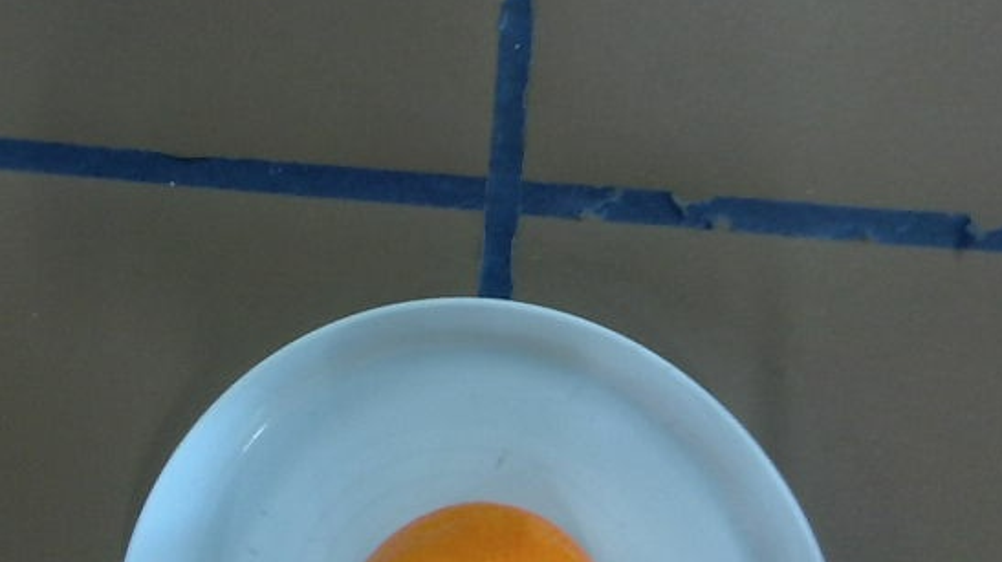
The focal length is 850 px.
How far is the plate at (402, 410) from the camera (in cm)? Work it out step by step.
Real span ≈ 15.6 cm
Edge pixels: (169, 459), (768, 459)
Apparent span = 768 - 169 = 599 px
Distance from the camera = focal length × real span / apparent span = 850 × 15.6 / 599 = 22.1 cm
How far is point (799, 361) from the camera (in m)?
0.226
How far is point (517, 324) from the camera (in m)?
0.222
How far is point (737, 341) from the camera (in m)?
0.228
